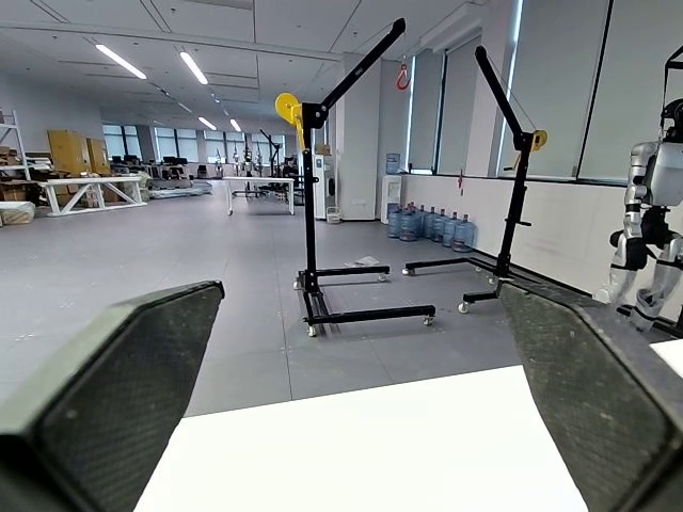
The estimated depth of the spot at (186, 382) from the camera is 0.079m.
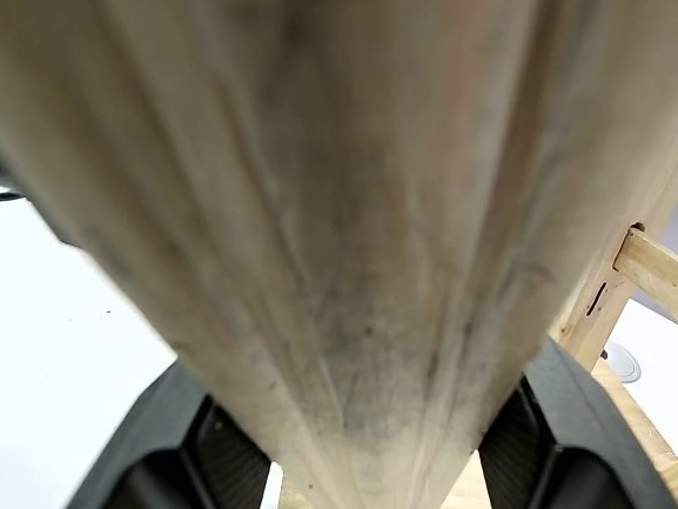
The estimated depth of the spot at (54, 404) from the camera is 0.240m.
